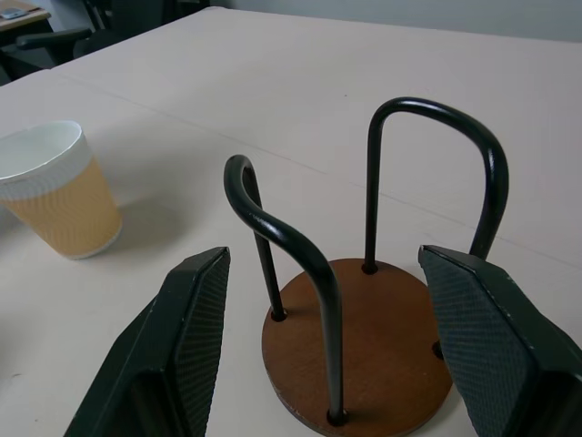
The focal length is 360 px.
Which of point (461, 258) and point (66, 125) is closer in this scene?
point (461, 258)

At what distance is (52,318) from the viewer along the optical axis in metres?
0.241

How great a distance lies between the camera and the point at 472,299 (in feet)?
0.249

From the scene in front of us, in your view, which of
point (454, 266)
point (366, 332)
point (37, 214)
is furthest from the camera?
point (37, 214)

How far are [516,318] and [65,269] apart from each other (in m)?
0.297

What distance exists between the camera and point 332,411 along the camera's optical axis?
0.493ft

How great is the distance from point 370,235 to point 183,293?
0.142 metres

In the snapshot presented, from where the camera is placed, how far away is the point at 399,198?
28.3 cm

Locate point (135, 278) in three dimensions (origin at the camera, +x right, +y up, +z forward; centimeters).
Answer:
(-11.0, -4.3, 26.0)

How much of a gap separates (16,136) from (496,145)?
1.027 ft

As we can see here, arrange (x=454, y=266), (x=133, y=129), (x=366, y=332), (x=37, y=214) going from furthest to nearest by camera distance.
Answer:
1. (x=133, y=129)
2. (x=37, y=214)
3. (x=366, y=332)
4. (x=454, y=266)

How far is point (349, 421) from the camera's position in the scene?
16.1cm

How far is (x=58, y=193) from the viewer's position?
24.1 cm

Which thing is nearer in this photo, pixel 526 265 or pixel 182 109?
pixel 526 265

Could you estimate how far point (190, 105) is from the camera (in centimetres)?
45.7

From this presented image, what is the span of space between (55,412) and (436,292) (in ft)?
0.688

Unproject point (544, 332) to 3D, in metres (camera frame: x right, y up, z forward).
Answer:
(0.045, -0.020, 0.062)

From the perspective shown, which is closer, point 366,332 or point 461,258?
point 461,258

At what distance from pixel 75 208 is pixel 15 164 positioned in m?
0.061

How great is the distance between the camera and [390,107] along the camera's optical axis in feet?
0.436

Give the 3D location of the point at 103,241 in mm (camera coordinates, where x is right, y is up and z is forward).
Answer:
(-144, -18, 282)

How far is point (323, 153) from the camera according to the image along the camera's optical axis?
344 mm
